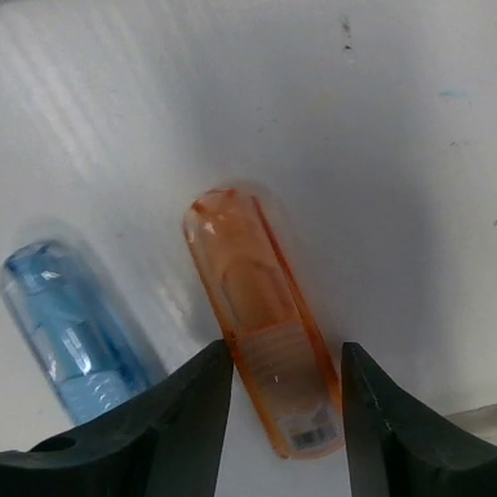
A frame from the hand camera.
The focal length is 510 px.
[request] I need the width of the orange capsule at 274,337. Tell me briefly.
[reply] 2.3 centimetres, roughly.
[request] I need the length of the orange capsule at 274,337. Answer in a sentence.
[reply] It comes to about 8.3 centimetres.
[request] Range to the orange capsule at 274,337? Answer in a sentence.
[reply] It's 13.5 centimetres away.
